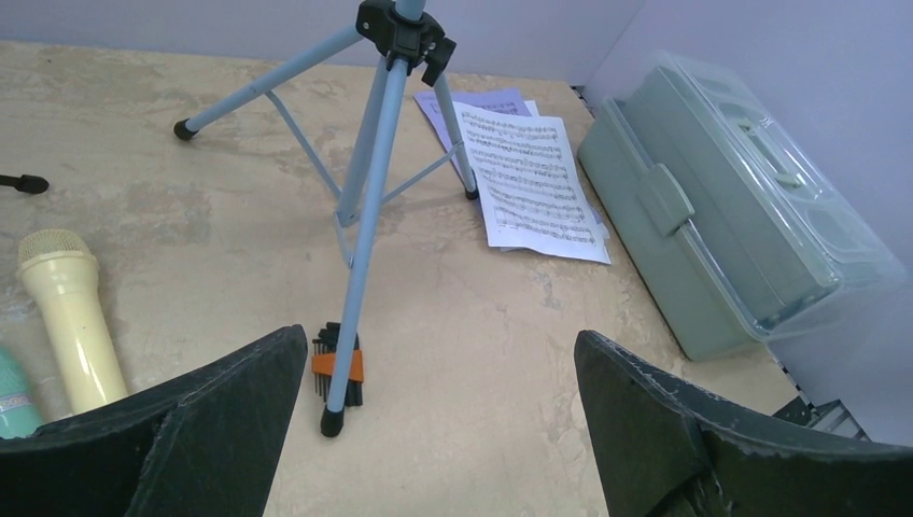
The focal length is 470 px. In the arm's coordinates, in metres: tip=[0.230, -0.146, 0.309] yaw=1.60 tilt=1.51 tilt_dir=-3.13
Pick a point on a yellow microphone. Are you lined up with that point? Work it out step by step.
Yellow microphone: at (58, 264)
Spot straight below the gripper: (311, 509)
Gap right in the picture ≈ -0.227 m
Gap up in the picture ≈ 0.144 m
Picture right, in the arm's axes = (cos(yaw), sin(yaw)) = (cos(1.60), sin(1.60)) = (-0.029, 1.000)
Picture up, in the arm's axes = (-sin(yaw), cos(yaw)) = (-1.000, -0.029)
Move = gap right × picture right + gap up × picture up = -0.227 × (-0.029, 1.000) + 0.144 × (-1.000, -0.029) = (-0.137, -0.231) m
Goal = tip + move = (0.230, -0.146) + (-0.137, -0.231) = (0.093, -0.377) m
Length of the move = √((-0.137)² + (-0.231)²) = 0.269 m
Lined up (within 0.02 m)? 0.269 ≥ 0.02, so no
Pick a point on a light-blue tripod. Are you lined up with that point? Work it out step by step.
Light-blue tripod: at (394, 24)
Spot straight below the gripper: (311, 509)
Gap right in the picture ≈ -0.032 m (as if seen from straight overhead; perspective puts the point's pixel right of the landing spot)
Gap up in the picture ≈ 0.248 m
Picture right, in the arm's axes = (cos(yaw), sin(yaw)) = (cos(1.60), sin(1.60)) = (-0.029, 1.000)
Picture up, in the arm's axes = (-sin(yaw), cos(yaw)) = (-1.000, -0.029)
Move = gap right × picture right + gap up × picture up = -0.032 × (-0.029, 1.000) + 0.248 × (-1.000, -0.029) = (-0.247, -0.039) m
Goal = tip + move = (0.230, -0.146) + (-0.247, -0.039) = (-0.017, -0.185) m
Length of the move = √((-0.247)² + (-0.039)²) = 0.250 m
Lined up (within 0.02 m)? 0.250 ≥ 0.02, so no
